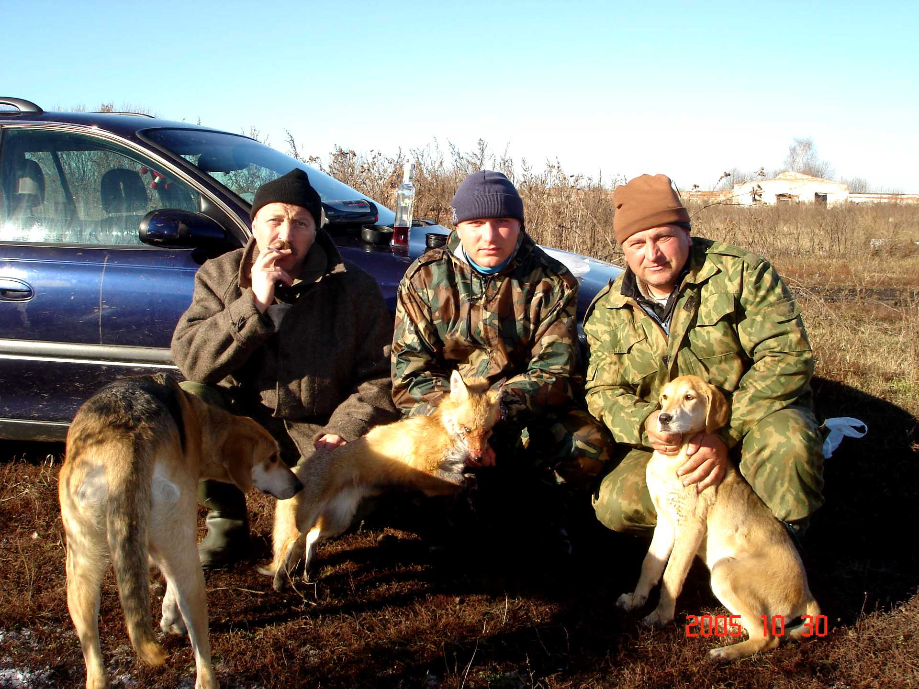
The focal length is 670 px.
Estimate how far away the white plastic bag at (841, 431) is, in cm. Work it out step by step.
Edges: (822, 454), (867, 425)
Physical size: about 36.2 cm
Apparent size = sqrt((867 - 822)^2 + (454 - 425)^2) = 54 px
Depth = focal length * physical size / apparent size = 670 * 36.2 / 54 = 449.1 cm
